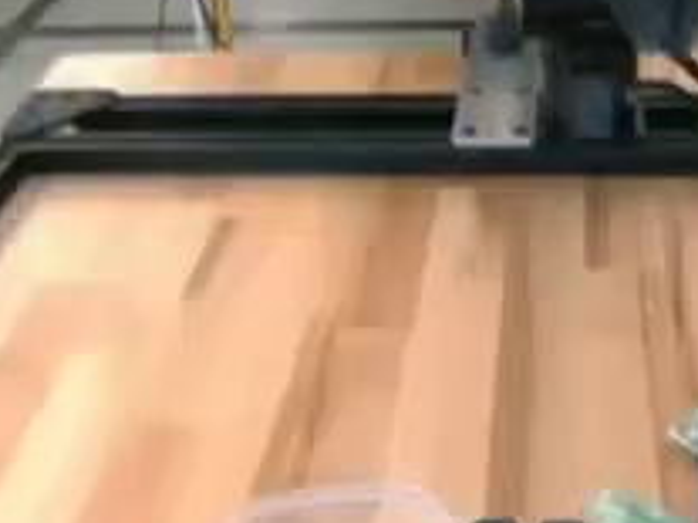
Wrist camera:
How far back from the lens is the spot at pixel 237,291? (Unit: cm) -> Maybe 58.7 cm.
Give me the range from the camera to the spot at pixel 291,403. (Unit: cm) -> Roughly 51.1 cm.
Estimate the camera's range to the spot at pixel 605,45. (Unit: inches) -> It's about 25.2 in away.
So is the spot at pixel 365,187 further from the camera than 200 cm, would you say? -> no
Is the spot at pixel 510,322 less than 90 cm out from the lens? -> yes
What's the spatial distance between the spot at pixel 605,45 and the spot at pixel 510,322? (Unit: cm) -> Looks like 19.4 cm.
